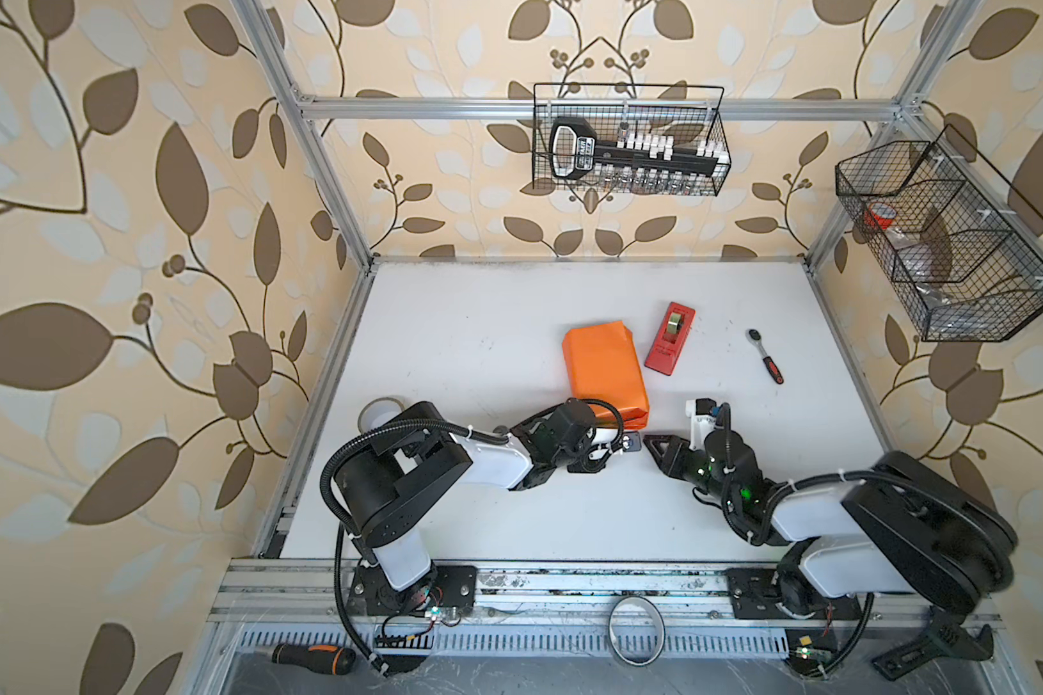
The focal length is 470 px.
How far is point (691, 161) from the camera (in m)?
0.835
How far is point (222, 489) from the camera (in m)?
0.764
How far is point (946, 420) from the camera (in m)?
0.844
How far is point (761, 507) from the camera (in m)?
0.654
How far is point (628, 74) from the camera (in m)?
0.897
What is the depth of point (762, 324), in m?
1.101
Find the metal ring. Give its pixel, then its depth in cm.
(636, 625), 72.9 cm
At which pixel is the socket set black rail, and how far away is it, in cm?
(637, 161), 86.0 cm
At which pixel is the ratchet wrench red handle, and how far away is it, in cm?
(754, 335), 106.1 cm
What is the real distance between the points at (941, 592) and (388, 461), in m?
0.548
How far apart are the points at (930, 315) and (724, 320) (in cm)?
47.2
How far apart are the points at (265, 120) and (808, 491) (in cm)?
107.0
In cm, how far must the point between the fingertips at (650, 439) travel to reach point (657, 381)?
15.9
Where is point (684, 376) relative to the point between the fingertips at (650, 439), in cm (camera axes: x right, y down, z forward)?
9.6, -10.1, 12.0
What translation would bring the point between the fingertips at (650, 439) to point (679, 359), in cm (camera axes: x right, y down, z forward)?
9.2, -13.4, 14.9
